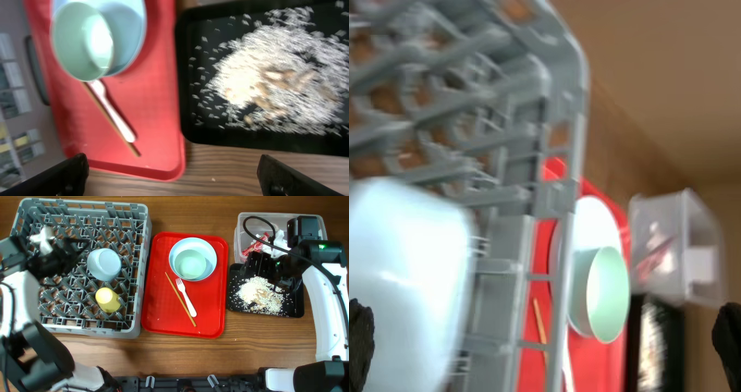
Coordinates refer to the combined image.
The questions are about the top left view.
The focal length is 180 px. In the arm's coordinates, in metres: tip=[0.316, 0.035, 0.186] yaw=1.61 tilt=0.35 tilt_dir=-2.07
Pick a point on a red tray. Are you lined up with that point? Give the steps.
Red tray: pixel (158, 109)
Going straight down, the gripper lands at: (210, 91)
Error right in the picture: about -0.087 m
Error up in the picture: about -0.041 m
Picture right, in the arm's axes = (cos(yaw), sin(yaw)) = (cos(1.61), sin(1.61)) = (-0.039, 0.999)
Picture up, in the arm's axes = (-sin(yaw), cos(yaw)) = (-0.999, -0.039)
Move = error right * picture right + error up * picture up = -0.087 * (-0.039, 0.999) + (-0.041) * (-0.999, -0.039) = (0.044, -0.085) m
Goal = tip + move = (0.316, 0.035) + (0.044, -0.085) = (0.360, -0.050) m
Distance to move = sqrt(0.044^2 + (-0.085)^2) = 0.096 m
Lined up (within 0.02 m)? 0.096 >= 0.02, so no
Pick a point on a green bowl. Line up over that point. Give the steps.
Green bowl: pixel (87, 40)
Going straight down, the gripper lands at: (210, 91)
Error right in the picture: about -0.222 m
Error up in the picture: about 0.077 m
Picture right, in the arm's axes = (cos(yaw), sin(yaw)) = (cos(1.61), sin(1.61)) = (-0.039, 0.999)
Picture up, in the arm's axes = (-sin(yaw), cos(yaw)) = (-0.999, -0.039)
Move = error right * picture right + error up * picture up = -0.222 * (-0.039, 0.999) + 0.077 * (-0.999, -0.039) = (-0.068, -0.225) m
Goal = tip + move = (0.316, 0.035) + (-0.068, -0.225) = (0.248, -0.190) m
Distance to move = sqrt((-0.068)^2 + (-0.225)^2) = 0.235 m
Already lined up (within 0.02 m)? 0.235 >= 0.02, so no
